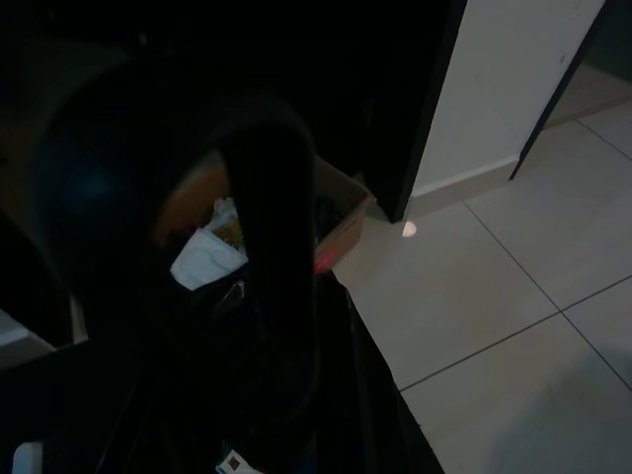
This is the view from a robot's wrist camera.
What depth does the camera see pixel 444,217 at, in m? I'd say 0.979 m.
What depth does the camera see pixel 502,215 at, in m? I'd say 0.978 m.
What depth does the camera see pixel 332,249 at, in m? I'd say 0.781 m.
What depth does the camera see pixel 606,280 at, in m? I'd say 0.870 m.
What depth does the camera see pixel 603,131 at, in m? I'd say 1.151 m.
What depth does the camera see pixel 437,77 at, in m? I'd say 0.679 m.
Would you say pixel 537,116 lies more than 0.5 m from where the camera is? Yep.
